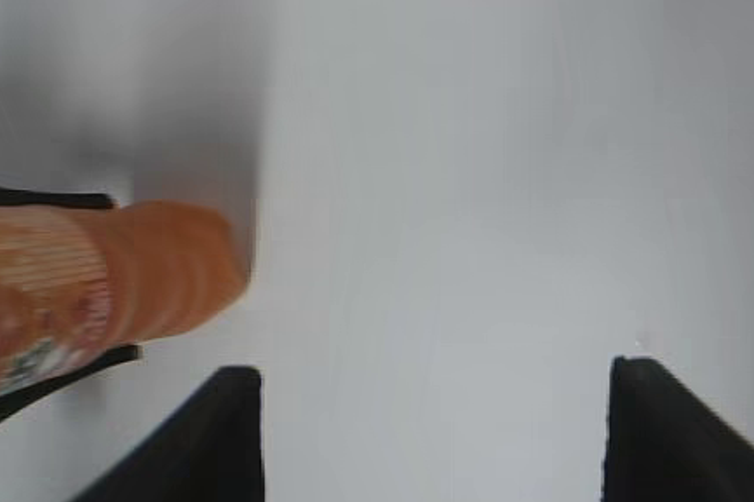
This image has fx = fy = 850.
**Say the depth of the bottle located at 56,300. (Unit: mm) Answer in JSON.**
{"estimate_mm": 264}

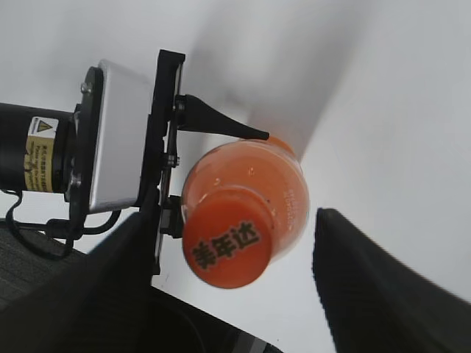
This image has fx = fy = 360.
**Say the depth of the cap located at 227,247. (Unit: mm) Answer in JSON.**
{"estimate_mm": 112}

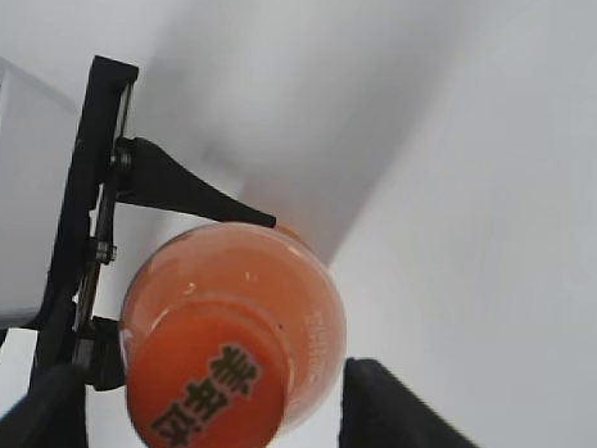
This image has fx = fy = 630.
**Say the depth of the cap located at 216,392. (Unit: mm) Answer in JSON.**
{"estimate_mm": 109}

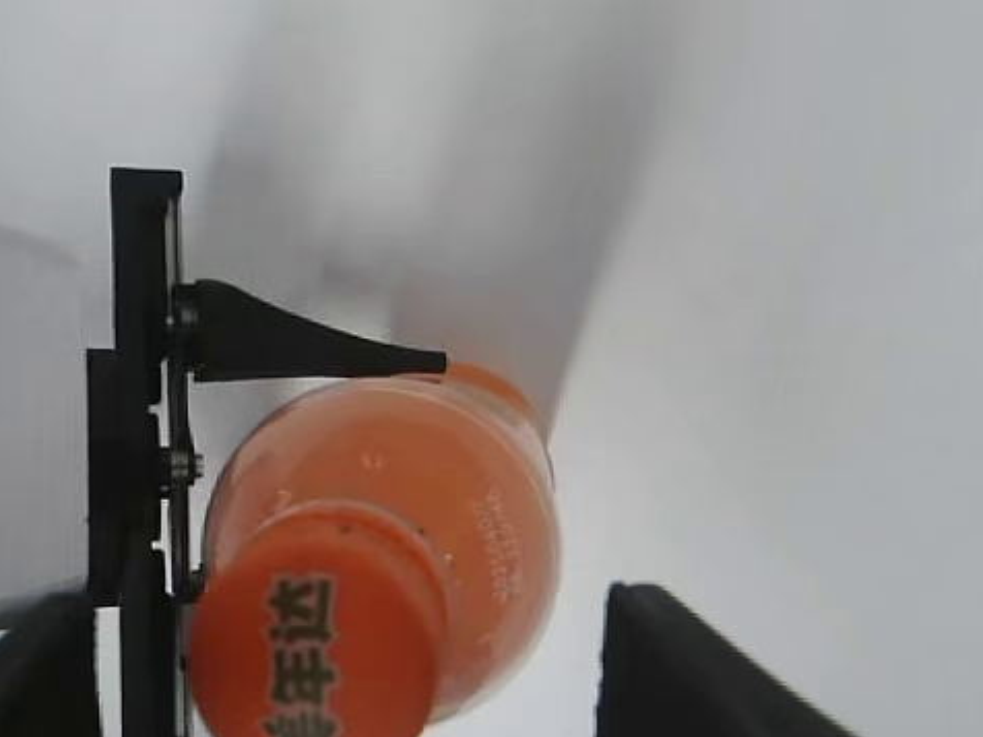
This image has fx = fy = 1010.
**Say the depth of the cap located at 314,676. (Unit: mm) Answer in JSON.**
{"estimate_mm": 112}

